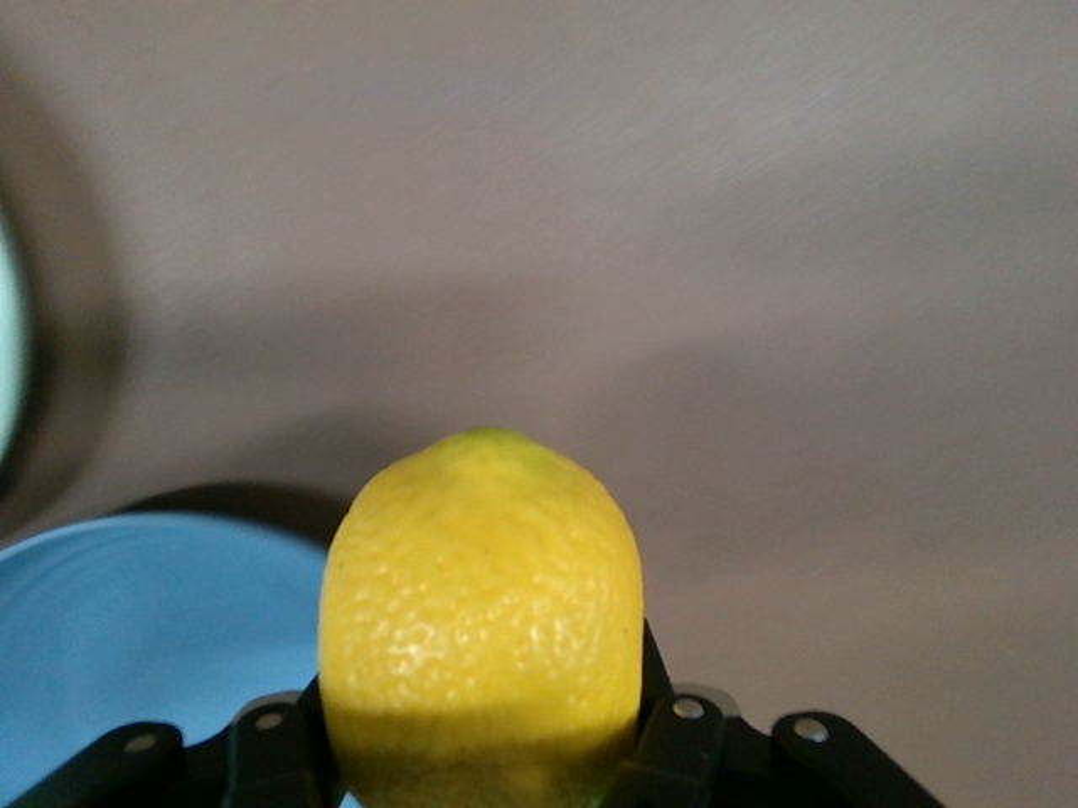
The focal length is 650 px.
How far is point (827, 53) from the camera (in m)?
0.197
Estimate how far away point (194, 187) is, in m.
0.197
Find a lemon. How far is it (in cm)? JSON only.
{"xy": [480, 623], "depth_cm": 10.1}
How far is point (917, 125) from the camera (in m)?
0.203
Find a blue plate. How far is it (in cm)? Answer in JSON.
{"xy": [174, 618], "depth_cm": 22.6}
